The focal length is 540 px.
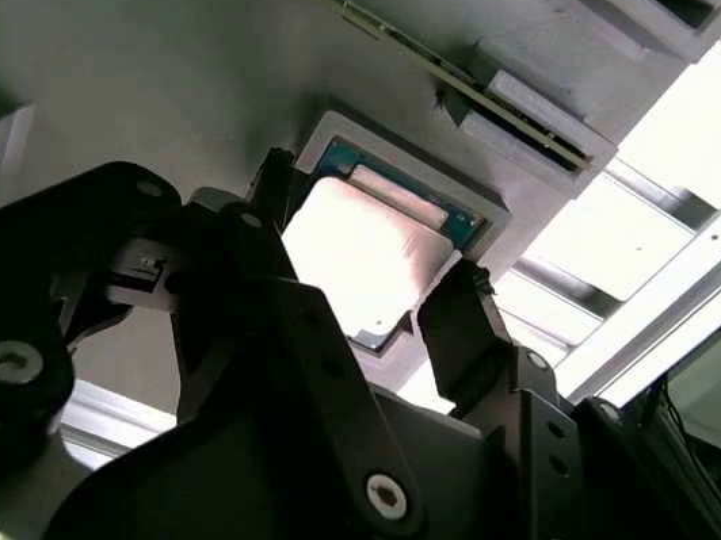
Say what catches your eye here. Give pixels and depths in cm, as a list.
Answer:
- cpu (366, 252): 14.8 cm

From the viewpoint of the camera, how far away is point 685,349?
198 mm

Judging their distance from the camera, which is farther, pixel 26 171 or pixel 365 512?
pixel 26 171

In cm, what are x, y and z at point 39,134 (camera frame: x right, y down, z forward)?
(-8.8, -3.7, 14.2)

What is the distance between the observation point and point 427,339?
14.7cm

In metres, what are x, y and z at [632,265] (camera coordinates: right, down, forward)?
(0.088, -0.001, 0.179)

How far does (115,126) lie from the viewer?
142mm

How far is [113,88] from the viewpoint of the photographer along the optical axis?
0.136 meters

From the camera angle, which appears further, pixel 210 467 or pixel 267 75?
pixel 267 75

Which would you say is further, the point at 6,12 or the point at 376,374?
the point at 376,374

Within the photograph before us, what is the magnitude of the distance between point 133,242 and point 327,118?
0.058 meters

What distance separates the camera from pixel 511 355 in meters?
0.117

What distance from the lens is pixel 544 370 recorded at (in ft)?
0.380

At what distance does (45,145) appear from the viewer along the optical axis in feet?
0.472

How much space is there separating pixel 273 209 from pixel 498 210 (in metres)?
0.062

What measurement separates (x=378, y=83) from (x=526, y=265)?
7.9 cm

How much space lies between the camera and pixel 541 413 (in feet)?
0.318

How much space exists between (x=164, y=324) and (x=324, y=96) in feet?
0.308
